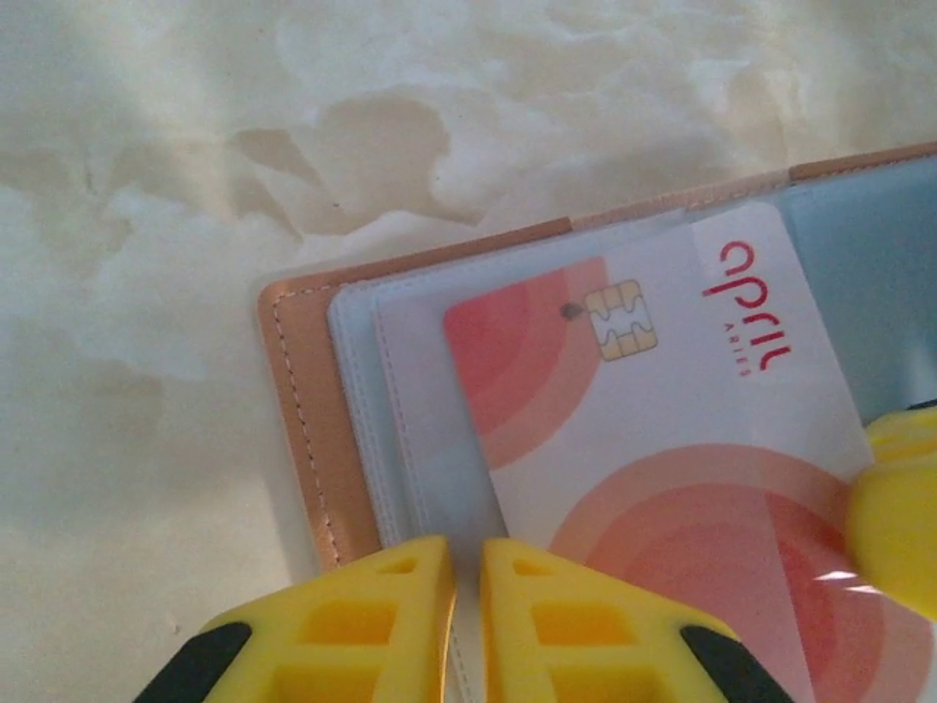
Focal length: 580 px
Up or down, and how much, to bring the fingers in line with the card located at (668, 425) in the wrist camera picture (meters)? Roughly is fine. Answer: up 0.02
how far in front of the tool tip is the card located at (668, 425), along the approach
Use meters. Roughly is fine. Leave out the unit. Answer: 0.01
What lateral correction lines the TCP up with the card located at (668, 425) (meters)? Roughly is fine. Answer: right 0.03
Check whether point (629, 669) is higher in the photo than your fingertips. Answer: no
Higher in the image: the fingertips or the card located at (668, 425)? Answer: the card located at (668, 425)
